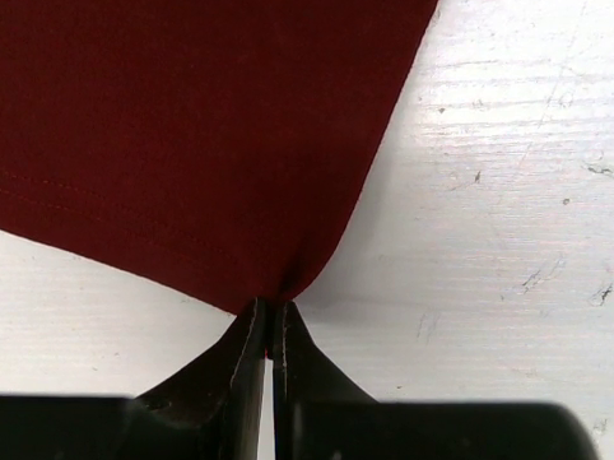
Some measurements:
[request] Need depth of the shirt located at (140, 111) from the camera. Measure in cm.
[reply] 13.3
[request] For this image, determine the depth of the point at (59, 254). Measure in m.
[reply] 0.164
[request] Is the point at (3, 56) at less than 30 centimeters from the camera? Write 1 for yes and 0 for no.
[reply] 1
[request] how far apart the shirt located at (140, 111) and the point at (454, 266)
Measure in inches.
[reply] 3.9
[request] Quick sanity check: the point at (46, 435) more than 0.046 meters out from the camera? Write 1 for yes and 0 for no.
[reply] 0
